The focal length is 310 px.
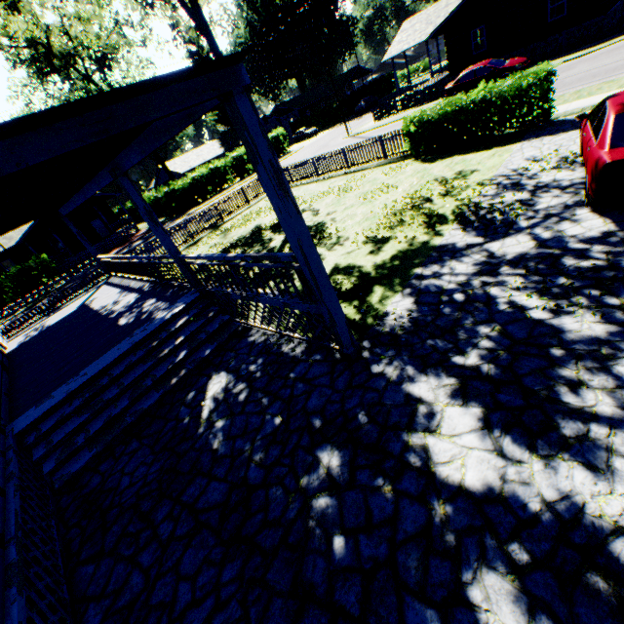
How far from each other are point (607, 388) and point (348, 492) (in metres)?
3.19

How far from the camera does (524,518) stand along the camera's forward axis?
115 inches

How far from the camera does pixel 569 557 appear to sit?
2.61 metres

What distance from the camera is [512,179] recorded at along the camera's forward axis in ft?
28.8

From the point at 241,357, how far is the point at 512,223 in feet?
22.2

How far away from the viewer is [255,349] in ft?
23.0

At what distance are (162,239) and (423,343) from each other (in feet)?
21.6

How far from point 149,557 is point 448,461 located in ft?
13.1

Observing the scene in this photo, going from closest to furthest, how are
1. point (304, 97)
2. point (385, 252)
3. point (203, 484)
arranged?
point (203, 484) < point (385, 252) < point (304, 97)

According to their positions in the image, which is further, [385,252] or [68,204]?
[68,204]

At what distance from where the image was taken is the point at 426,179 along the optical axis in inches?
459

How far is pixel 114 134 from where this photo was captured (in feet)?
8.87

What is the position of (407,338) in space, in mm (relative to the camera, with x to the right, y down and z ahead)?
(1647, 465, 5406)

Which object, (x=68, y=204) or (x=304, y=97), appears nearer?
(x=68, y=204)

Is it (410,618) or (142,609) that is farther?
(142,609)

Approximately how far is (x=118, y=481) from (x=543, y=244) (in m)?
8.90

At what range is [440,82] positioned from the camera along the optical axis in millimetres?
25938

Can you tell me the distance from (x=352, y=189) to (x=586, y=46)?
19468 mm

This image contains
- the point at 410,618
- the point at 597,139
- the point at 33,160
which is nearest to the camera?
the point at 33,160

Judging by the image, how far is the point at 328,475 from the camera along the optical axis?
401 cm

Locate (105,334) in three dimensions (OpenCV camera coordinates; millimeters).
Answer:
(-5778, 642, 8742)

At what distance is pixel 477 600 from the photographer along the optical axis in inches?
103

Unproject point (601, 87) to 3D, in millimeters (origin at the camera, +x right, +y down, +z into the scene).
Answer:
(11046, -8587, 11922)
